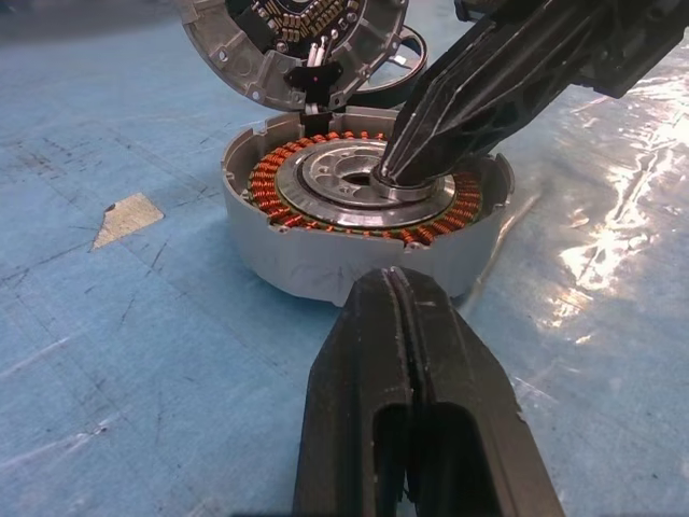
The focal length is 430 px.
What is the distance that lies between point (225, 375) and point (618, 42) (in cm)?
14.7

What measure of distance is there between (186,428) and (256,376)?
2.1 cm

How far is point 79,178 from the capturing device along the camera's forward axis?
7.47 inches

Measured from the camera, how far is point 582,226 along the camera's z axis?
0.564 ft

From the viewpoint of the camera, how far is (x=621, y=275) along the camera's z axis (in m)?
0.150

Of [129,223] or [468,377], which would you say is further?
[129,223]

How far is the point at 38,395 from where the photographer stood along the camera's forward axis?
10.6 cm

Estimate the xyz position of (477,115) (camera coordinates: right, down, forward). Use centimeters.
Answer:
(3.6, -3.9, 11.4)

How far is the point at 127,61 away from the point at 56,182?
0.599 feet

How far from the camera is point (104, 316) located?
5.01 inches

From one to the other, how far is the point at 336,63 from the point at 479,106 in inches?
3.02

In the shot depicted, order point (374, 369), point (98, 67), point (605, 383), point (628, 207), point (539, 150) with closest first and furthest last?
point (374, 369) → point (605, 383) → point (628, 207) → point (539, 150) → point (98, 67)

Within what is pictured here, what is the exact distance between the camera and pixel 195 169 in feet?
0.650

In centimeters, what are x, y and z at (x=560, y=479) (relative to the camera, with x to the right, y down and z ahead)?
(4.8, 4.9, 9.5)

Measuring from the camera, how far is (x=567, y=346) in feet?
0.408

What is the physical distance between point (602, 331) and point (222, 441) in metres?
0.113

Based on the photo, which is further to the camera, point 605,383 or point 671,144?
point 671,144

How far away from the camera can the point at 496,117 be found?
0.384ft

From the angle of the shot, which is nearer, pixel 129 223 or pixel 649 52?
pixel 649 52

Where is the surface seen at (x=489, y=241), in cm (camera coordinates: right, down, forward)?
(4.5, -0.6, 13.2)

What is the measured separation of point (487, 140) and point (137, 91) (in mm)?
244

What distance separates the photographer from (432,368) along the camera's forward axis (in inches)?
2.51

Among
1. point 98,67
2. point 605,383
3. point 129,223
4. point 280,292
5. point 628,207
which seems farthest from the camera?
point 98,67
